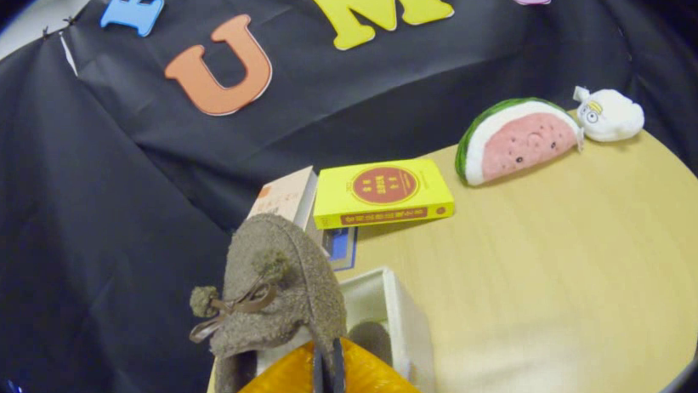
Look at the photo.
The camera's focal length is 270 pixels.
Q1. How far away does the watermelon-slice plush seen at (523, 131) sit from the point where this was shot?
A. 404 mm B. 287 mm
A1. A

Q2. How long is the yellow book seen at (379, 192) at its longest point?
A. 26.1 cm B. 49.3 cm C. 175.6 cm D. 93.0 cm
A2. A

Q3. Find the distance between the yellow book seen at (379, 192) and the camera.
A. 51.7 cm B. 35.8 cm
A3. A

